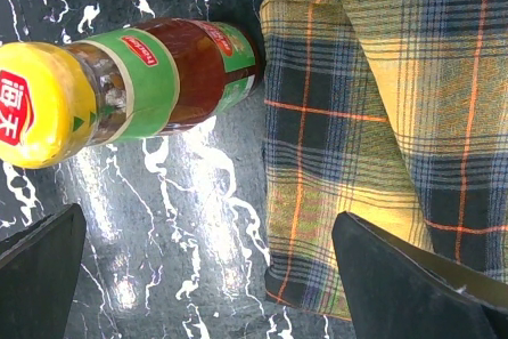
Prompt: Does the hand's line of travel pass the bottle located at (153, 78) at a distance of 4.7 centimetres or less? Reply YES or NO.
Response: YES

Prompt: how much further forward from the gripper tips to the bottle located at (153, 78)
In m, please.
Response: 0.037 metres in the pointing direction.

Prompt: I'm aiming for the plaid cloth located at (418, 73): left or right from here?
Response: Right, that's it.

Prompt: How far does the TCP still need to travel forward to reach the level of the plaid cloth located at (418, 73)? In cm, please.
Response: That'd be 8.6 centimetres.

